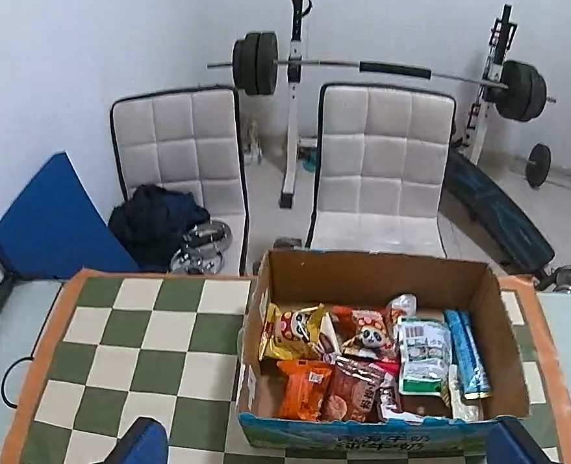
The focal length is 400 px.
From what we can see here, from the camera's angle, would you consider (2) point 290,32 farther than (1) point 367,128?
Yes

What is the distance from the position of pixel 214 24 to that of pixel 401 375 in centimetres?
200.9

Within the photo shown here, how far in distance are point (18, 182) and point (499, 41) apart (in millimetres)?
1943

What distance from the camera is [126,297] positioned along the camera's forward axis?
2.104 ft

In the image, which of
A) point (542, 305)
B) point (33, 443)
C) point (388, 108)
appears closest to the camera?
point (33, 443)

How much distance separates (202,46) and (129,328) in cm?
166.5

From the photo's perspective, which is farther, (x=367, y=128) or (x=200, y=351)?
(x=367, y=128)

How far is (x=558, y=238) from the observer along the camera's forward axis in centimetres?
179.7

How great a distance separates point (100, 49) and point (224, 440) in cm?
106.1

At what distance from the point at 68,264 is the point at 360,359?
0.678 meters

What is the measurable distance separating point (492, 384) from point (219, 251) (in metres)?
0.837

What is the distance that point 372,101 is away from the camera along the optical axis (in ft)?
3.497

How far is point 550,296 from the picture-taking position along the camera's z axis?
0.611m

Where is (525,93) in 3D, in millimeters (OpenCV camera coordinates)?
(1073, -698, 1533)

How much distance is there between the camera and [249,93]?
1.751 meters

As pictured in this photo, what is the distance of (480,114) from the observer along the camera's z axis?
1838 mm

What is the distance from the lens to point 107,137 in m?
1.099

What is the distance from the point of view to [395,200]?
3.979ft

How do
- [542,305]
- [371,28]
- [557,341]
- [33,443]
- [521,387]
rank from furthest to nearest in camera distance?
[371,28], [542,305], [557,341], [33,443], [521,387]

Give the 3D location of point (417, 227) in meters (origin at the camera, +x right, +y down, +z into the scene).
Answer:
(0.410, -0.023, 1.204)

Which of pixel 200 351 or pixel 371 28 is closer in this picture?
pixel 200 351

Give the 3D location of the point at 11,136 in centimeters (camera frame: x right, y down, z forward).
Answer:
(-57.4, -22.7, 67.9)

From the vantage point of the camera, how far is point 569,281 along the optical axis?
4.790 feet
